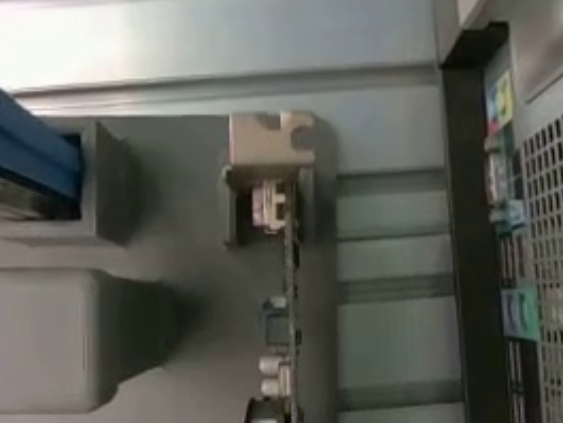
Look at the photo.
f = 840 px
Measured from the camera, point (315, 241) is 12.1 in away.
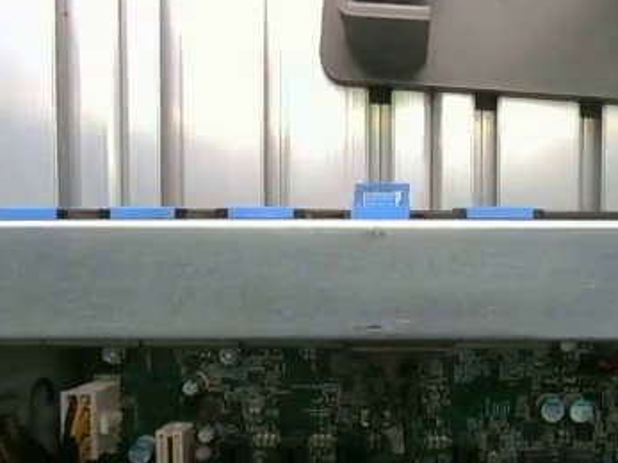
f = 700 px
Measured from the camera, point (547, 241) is 3.7 in away.
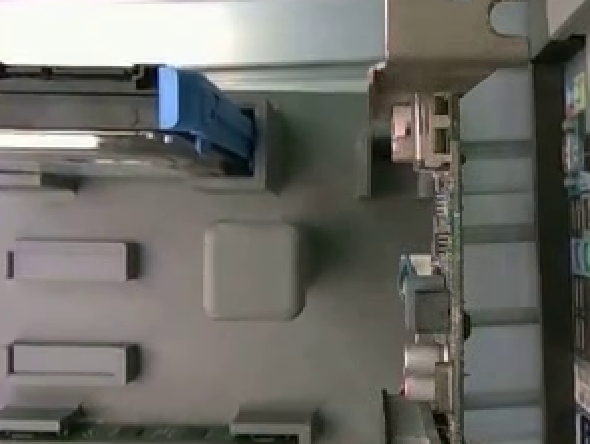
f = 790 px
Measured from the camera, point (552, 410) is 13.7 in away.
